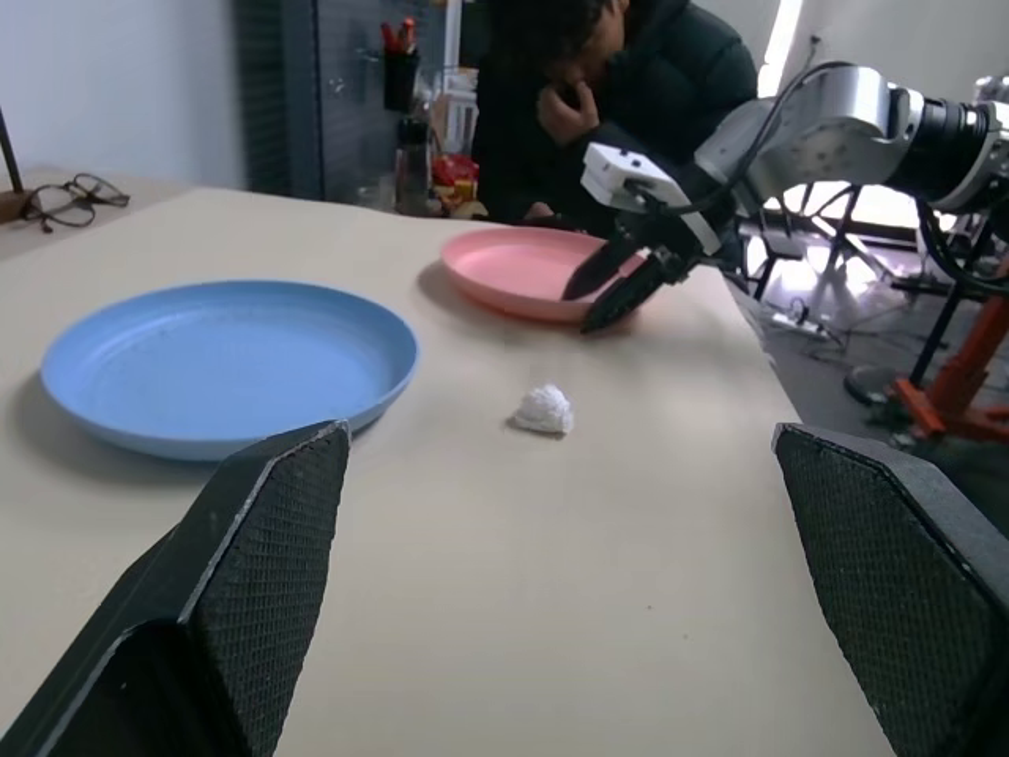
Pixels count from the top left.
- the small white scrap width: 31 millimetres
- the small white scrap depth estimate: 341 millimetres
